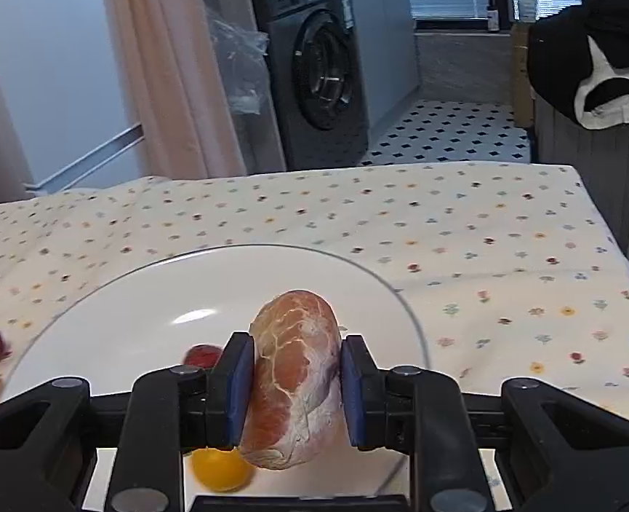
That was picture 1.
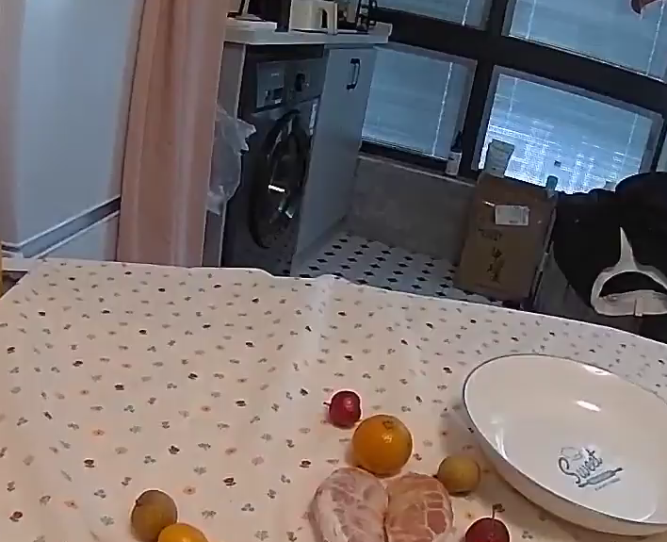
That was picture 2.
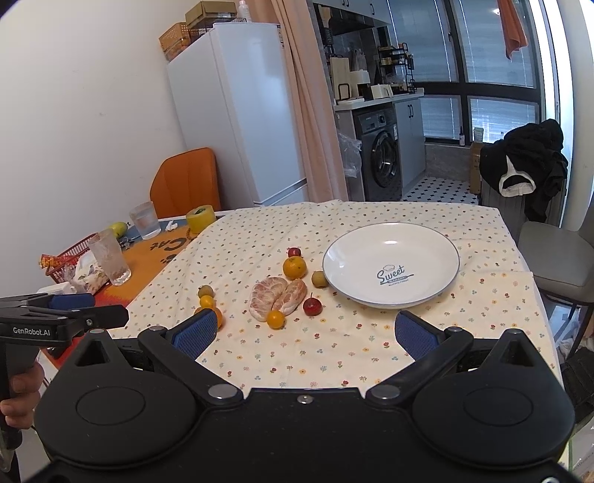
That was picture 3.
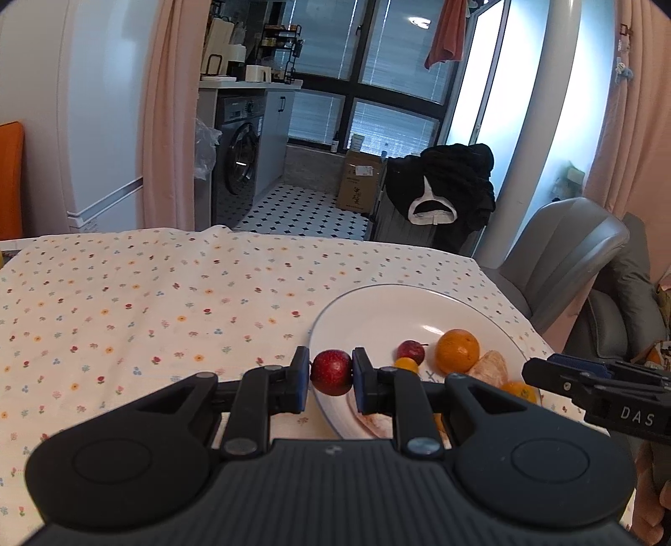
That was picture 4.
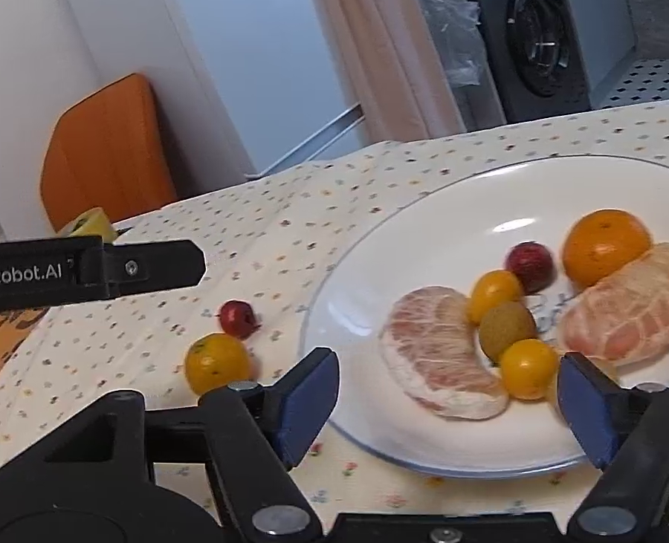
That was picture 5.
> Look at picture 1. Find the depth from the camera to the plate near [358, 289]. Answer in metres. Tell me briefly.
Depth: 0.278 m.
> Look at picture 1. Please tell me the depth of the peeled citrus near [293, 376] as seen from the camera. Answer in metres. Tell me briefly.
It's 0.125 m away.
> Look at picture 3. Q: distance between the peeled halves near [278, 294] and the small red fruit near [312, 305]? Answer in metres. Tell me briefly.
Straight line: 0.071 m.
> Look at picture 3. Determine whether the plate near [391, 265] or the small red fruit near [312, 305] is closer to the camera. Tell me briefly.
the small red fruit
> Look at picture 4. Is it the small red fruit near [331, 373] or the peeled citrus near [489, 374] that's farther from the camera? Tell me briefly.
The peeled citrus is the more distant one.
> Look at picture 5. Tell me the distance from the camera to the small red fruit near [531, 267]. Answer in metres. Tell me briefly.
It's roughly 0.259 m from the lens.
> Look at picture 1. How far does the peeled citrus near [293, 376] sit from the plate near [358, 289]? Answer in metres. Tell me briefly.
That's roughly 0.156 m.
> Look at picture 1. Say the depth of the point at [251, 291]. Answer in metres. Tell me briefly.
It's roughly 0.310 m from the lens.
